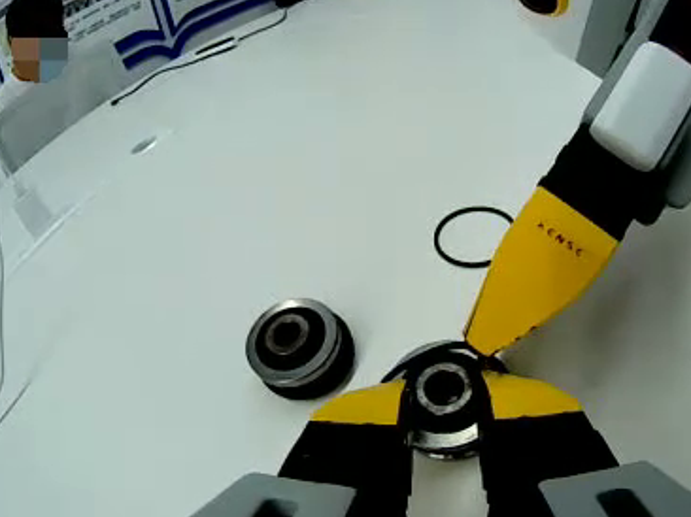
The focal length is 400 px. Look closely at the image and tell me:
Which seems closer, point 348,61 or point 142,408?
point 142,408

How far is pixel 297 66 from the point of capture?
508mm

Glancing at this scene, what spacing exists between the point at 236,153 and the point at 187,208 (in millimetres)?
77

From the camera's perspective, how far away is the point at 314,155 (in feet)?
0.994

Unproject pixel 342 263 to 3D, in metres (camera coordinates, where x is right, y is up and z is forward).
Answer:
(-0.002, -0.003, 0.211)

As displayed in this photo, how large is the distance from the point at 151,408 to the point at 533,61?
0.432m

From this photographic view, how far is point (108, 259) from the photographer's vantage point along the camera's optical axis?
0.287 meters

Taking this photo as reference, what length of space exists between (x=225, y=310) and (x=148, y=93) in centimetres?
71.4

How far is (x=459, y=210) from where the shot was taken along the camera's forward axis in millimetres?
212

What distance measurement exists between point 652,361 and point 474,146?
0.184 m

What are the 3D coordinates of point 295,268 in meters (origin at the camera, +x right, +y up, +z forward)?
(-0.028, -0.006, 0.218)

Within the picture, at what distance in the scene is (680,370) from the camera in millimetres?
110

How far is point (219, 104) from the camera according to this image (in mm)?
480

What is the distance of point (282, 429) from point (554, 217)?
0.130 metres

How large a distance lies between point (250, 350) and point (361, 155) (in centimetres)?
17.4

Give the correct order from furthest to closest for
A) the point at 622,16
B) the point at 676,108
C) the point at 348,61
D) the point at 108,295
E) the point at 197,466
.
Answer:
the point at 348,61, the point at 108,295, the point at 197,466, the point at 622,16, the point at 676,108

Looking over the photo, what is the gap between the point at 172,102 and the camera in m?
0.571

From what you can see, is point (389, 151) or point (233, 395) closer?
point (233, 395)

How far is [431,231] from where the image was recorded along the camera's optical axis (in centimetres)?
20.8

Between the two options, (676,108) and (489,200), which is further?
(489,200)

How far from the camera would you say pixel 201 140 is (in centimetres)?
40.2

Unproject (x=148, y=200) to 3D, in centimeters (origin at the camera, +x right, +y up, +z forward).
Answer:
(-18.5, 4.5, 33.7)

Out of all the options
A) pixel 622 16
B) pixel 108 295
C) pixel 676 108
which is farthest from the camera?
pixel 108 295
